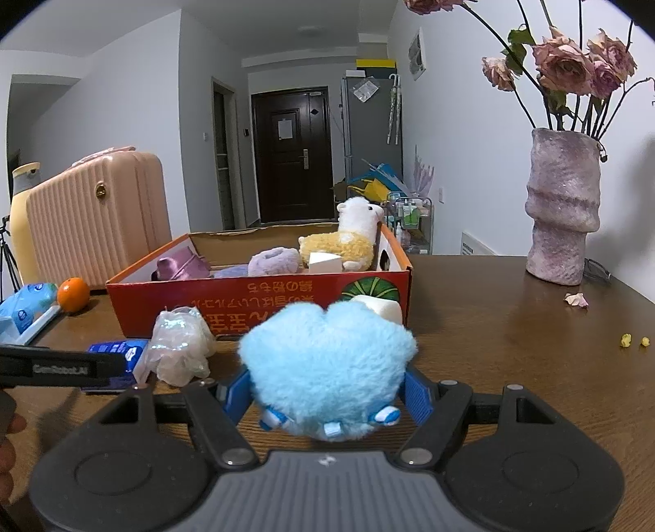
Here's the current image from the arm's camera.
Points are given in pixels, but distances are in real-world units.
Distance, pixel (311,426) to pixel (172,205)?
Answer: 2894 millimetres
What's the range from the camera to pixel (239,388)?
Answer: 108 millimetres
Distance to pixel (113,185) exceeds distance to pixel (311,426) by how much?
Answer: 249 millimetres
